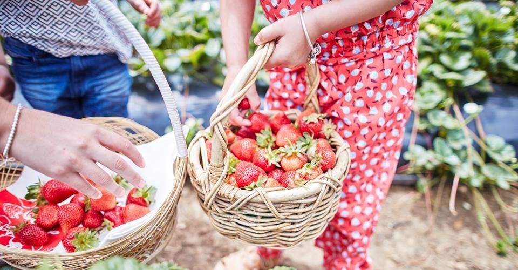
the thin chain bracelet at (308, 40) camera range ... 0.54 m
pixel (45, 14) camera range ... 0.65 m
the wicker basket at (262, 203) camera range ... 0.54 m
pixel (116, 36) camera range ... 0.71 m
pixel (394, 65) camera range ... 0.61 m
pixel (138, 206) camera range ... 0.62 m
